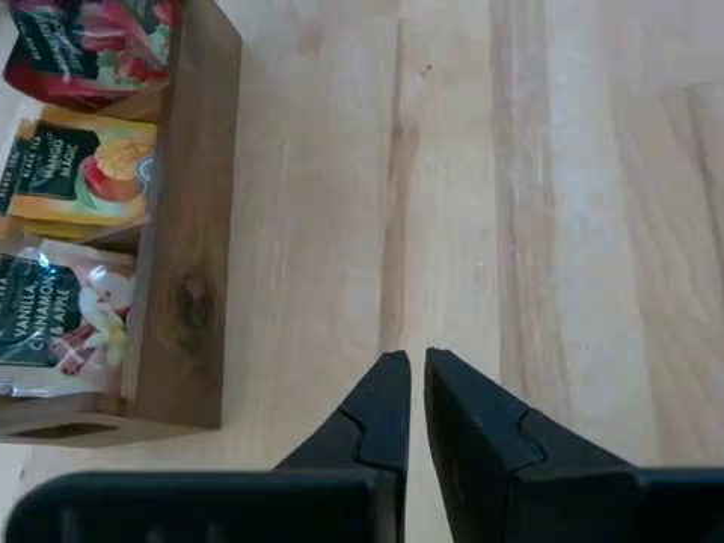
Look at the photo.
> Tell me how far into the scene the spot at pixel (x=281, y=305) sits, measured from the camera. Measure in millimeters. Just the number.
218
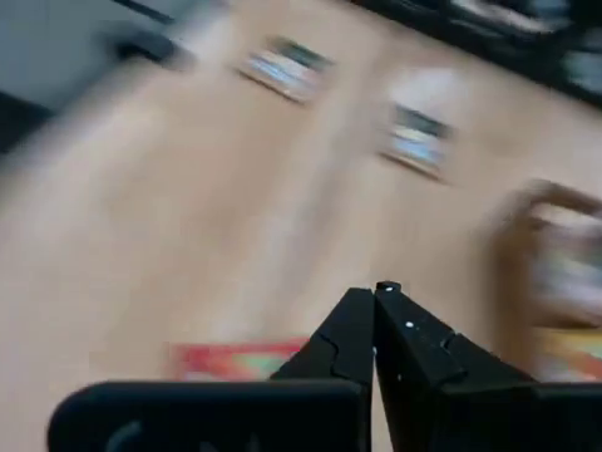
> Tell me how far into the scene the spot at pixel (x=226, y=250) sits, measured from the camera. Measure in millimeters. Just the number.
245
